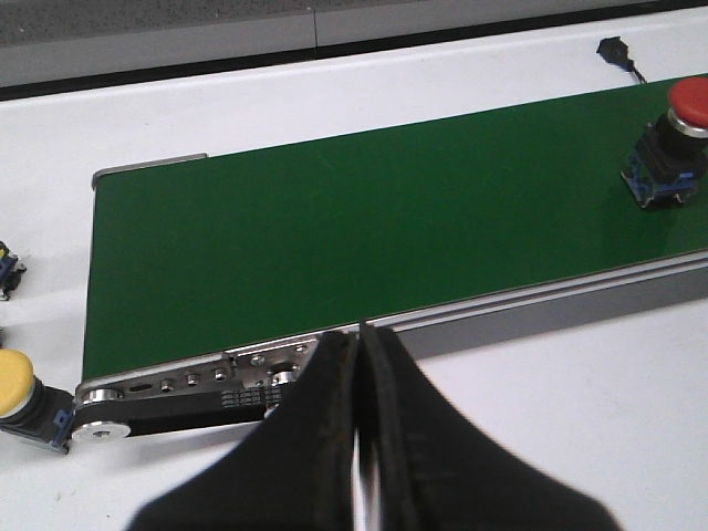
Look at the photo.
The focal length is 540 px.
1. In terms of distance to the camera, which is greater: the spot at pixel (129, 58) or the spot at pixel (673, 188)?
spot at pixel (129, 58)
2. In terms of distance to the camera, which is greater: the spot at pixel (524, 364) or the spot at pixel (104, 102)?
spot at pixel (104, 102)
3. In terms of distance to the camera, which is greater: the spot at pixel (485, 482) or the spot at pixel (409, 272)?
spot at pixel (409, 272)
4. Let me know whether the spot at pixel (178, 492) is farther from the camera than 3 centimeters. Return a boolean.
true
